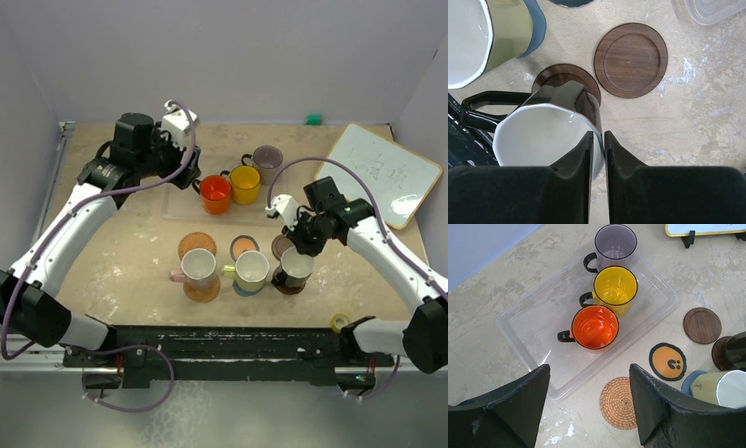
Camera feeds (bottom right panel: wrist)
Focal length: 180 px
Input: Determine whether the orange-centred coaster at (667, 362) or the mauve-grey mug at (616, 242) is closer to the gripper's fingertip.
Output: orange-centred coaster
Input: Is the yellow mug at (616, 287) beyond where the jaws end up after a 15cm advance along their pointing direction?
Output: Yes
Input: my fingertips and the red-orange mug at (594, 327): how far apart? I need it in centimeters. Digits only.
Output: 27.1
